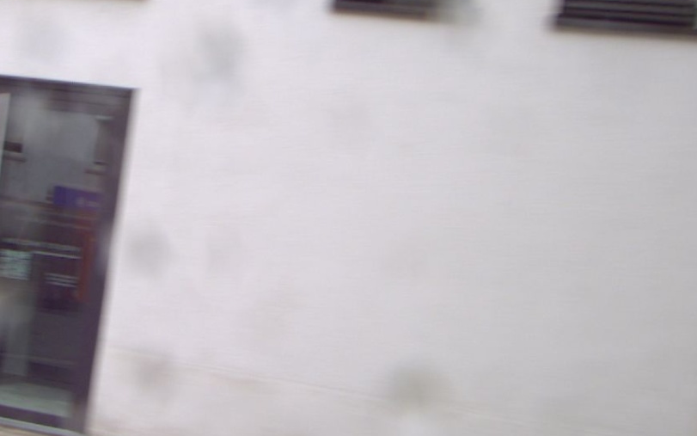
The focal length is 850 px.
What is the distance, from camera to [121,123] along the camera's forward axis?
6.78 meters

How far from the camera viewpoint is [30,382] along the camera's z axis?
9.77 m

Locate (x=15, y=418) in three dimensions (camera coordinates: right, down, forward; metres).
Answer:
(-2.72, 1.56, 6.52)

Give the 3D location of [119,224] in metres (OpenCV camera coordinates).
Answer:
(-1.82, 0.04, 6.62)

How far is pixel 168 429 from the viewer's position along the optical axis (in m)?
6.45

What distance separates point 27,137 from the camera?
10231mm

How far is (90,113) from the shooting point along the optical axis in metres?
6.79

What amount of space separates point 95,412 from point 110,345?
21.0 inches

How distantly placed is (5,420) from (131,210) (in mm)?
1987

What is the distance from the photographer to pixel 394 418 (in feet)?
21.1

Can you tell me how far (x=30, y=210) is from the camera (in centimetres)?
1024

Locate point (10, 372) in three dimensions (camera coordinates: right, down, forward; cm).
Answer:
(-423, 183, 1001)

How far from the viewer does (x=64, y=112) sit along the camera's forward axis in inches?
274

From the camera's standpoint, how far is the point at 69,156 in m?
10.8
